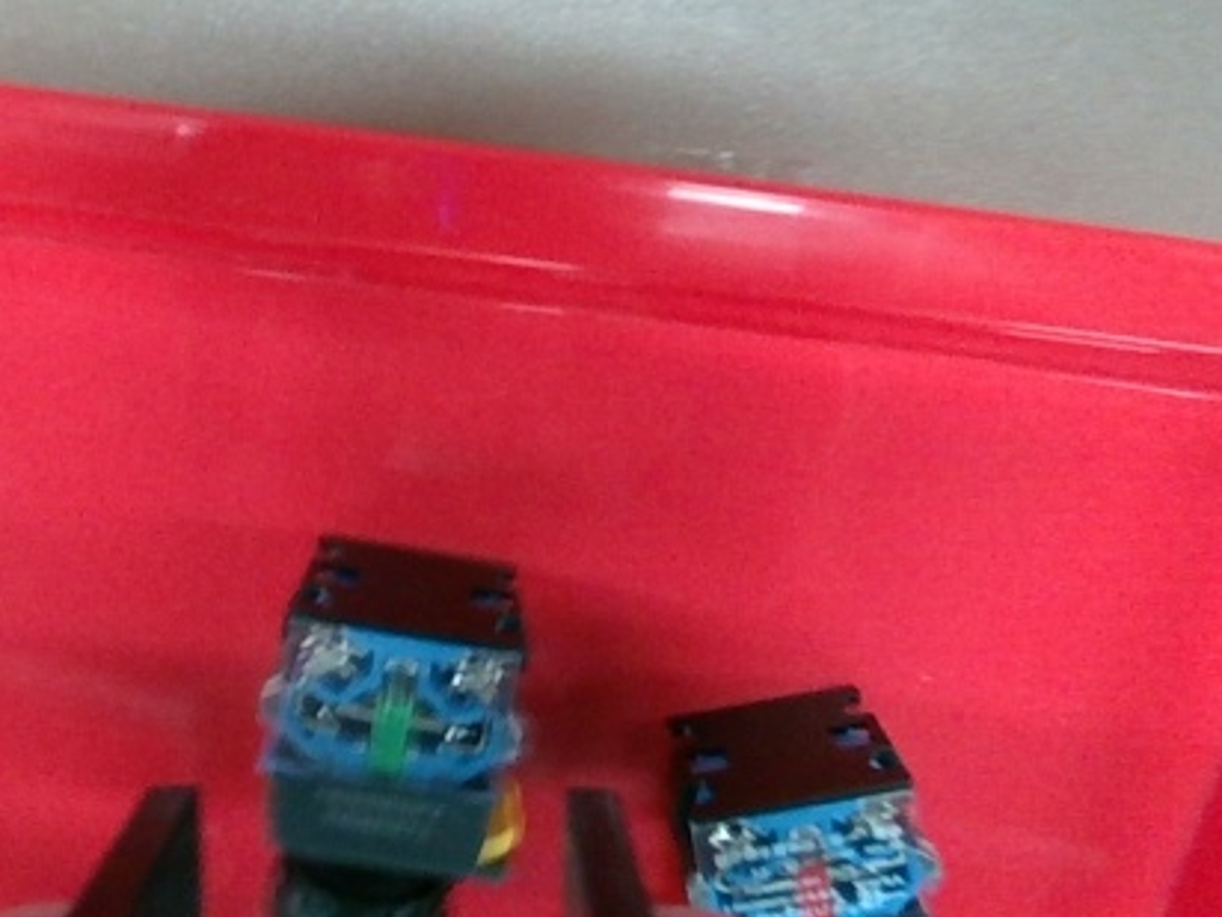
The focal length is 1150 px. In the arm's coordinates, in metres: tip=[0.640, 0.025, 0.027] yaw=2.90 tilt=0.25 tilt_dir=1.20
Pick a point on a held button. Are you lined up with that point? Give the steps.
Held button: at (390, 725)
Going straight down, the gripper lands at: (382, 824)
Error right in the image ≈ 0.001 m
Error up in the image ≈ 0.015 m
Image right, in the arm's axes = (cos(yaw), sin(yaw)) = (cos(2.90), sin(2.90)) = (-0.971, 0.239)
Image up, in the arm's axes = (-sin(yaw), cos(yaw)) = (-0.239, -0.971)
Move = error right × image right + error up × image up = 0.001 × (-0.971, 0.239) + 0.015 × (-0.239, -0.971) = (-0.005, -0.014) m
New position = tip + move = (0.640, 0.025) + (-0.005, -0.014) = (0.635, 0.011) m
Length of the move = √((-0.005)² + (-0.014)²) = 0.015 m
Lined up (within 0.02 m)? 0.015 < 0.02, so yes
